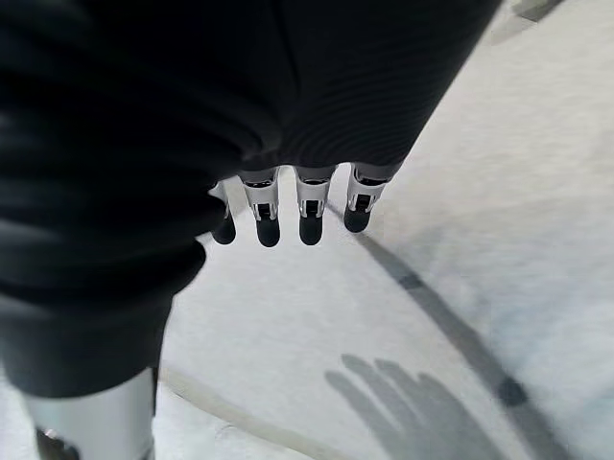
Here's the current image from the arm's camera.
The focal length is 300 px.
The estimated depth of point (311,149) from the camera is 8.7 centimeters.
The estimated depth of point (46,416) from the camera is 6.2 centimeters.
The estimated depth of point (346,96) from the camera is 6.8 centimeters.
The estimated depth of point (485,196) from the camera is 25.8 centimeters.
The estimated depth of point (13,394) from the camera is 24.3 centimeters.
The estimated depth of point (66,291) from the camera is 5.0 centimeters.
